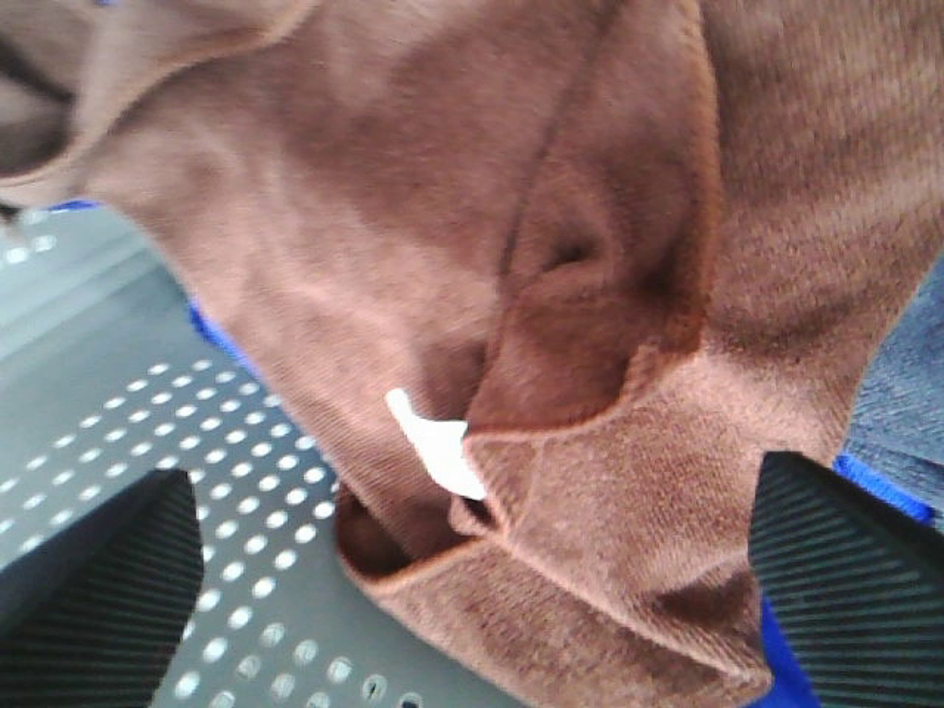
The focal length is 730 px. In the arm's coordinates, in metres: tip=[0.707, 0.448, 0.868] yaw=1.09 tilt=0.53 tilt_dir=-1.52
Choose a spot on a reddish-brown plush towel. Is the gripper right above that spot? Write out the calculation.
Reddish-brown plush towel: at (487, 266)
Where the gripper would land: (524, 422)
Offset right in the image ≈ -0.023 m
Offset up in the image ≈ 0.010 m
Image right, in the arm's axes = (cos(yaw), sin(yaw)) = (cos(1.09), sin(1.09)) = (0.462, 0.887)
Image up, in the arm's axes = (-sin(yaw), cos(yaw)) = (-0.887, 0.462)
Move = offset right × image right + offset up × image up = -0.023 × (0.462, 0.887) + 0.010 × (-0.887, 0.462) = (-0.019, -0.016) m
Goal = tip + move = (0.707, 0.448) + (-0.019, -0.016) = (0.688, 0.432) m
Length of the move = √((-0.019)² + (-0.016)²) = 0.025 m
Lined up (within 0.02 m)? 0.025 ≥ 0.02, so no
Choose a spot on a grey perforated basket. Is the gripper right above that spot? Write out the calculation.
Grey perforated basket: at (261, 506)
Where the gripper would land: (524, 422)
Offset right in the image ≈ -0.088 m
Offset up in the image ≈ -0.085 m
Image right, in the arm's axes = (cos(yaw), sin(yaw)) = (cos(1.09), sin(1.09)) = (0.462, 0.887)
Image up, in the arm's axes = (-sin(yaw), cos(yaw)) = (-0.887, 0.462)
Move = offset right × image right + offset up × image up = -0.088 × (0.462, 0.887) + (-0.085) × (-0.887, 0.462) = (0.035, -0.117) m
Goal = tip + move = (0.707, 0.448) + (0.035, -0.117) = (0.742, 0.331) m
Length of the move = √(0.035² + (-0.117)²) = 0.122 m
Lined up (within 0.02 m)? 0.122 ≥ 0.02, so no
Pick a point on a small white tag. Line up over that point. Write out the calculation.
Small white tag: at (435, 443)
Where the gripper would land: (524, 422)
Offset right in the image ≈ -0.024 m
Offset up in the image ≈ -0.024 m
Image right, in the arm's axes = (cos(yaw), sin(yaw)) = (cos(1.09), sin(1.09)) = (0.462, 0.887)
Image up, in the arm's axes = (-sin(yaw), cos(yaw)) = (-0.887, 0.462)
Move = offset right × image right + offset up × image up = -0.024 × (0.462, 0.887) + (-0.024) × (-0.887, 0.462) = (0.010, -0.032) m
Goal = tip + move = (0.707, 0.448) + (0.010, -0.032) = (0.717, 0.416) m
Length of the move = √(0.010² + (-0.032)²) = 0.034 m
Already lined up (within 0.02 m)? 0.034 ≥ 0.02, so no
